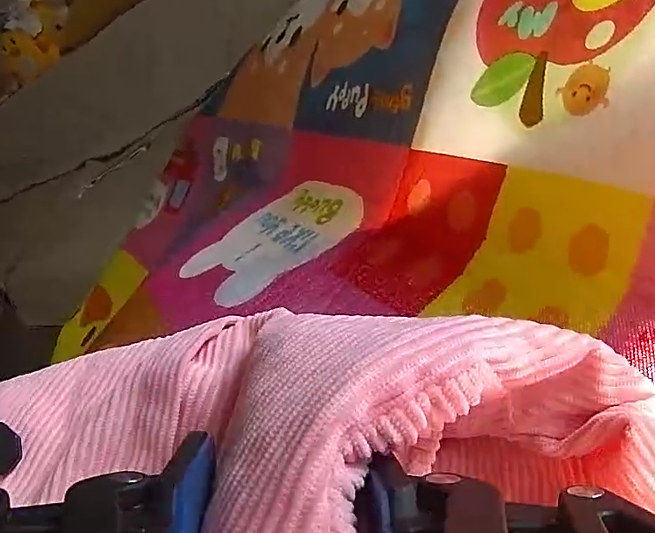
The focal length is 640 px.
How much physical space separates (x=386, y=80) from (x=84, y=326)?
548mm

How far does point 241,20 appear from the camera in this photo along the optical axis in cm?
133.1

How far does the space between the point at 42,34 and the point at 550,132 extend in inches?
73.59

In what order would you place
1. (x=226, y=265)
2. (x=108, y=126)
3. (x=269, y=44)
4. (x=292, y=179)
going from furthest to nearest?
(x=108, y=126)
(x=269, y=44)
(x=292, y=179)
(x=226, y=265)

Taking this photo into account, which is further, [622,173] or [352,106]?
[352,106]

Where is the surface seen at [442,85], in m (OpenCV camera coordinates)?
(0.072, -0.112, 0.392)

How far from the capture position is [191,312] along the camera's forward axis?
1.479 ft

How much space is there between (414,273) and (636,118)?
0.147 m

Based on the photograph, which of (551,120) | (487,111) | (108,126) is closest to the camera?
(551,120)

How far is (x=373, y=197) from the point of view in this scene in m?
0.442

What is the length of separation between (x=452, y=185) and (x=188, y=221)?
445 millimetres

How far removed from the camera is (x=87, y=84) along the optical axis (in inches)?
65.13

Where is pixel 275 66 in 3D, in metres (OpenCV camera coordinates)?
(-0.050, -0.200, 0.635)

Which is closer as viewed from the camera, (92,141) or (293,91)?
(293,91)

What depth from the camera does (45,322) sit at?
1.210 meters

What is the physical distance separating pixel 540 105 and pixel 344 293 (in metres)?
0.153

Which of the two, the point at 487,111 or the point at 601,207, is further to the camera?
the point at 487,111

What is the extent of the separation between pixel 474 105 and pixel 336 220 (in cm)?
13.9

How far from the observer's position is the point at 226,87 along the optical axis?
2.461ft

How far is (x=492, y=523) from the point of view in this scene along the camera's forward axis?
79mm

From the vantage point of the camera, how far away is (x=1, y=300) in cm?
127.1

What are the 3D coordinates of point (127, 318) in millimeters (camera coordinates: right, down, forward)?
(-158, 40, 501)

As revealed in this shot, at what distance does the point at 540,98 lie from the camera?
312 millimetres
